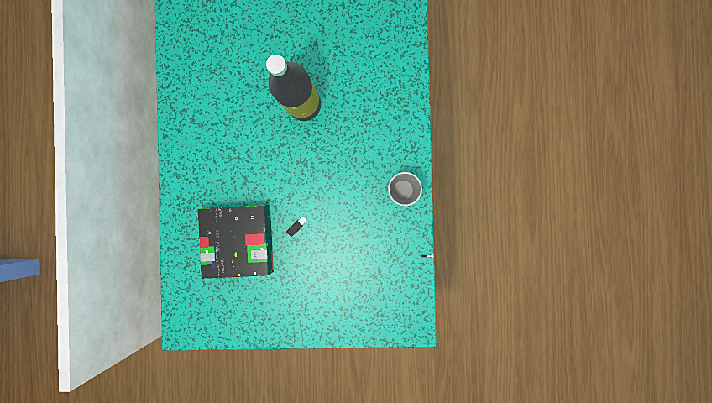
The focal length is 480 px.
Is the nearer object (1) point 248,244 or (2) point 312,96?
(2) point 312,96

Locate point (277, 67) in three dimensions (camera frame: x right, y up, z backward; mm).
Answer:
(-124, 211, -763)

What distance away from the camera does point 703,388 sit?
1.770m

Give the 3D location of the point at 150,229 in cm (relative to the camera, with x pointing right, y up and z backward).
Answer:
(-50.7, -6.9, -119.5)

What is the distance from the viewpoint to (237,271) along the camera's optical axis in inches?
39.82

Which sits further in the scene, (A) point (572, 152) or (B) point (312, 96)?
(A) point (572, 152)

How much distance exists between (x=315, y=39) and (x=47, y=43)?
1.402m

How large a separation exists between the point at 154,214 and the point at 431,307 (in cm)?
71.9

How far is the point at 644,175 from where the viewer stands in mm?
1785

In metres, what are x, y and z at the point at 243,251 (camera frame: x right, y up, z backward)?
(-0.236, -0.104, -1.011)

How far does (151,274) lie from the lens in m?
1.193

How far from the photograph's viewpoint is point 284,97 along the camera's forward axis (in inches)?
34.00

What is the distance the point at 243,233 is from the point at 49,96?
137.5 centimetres

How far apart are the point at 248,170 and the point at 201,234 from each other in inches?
6.76

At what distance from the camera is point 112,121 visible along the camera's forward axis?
103.4 centimetres

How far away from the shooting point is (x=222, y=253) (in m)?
1.013

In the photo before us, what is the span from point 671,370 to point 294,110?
171.9 centimetres

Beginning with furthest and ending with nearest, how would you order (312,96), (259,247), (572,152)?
(572,152), (259,247), (312,96)

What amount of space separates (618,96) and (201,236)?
1.579 metres

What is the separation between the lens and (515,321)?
179.9cm

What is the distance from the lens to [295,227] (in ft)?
3.445

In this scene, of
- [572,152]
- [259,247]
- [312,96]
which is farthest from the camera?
[572,152]
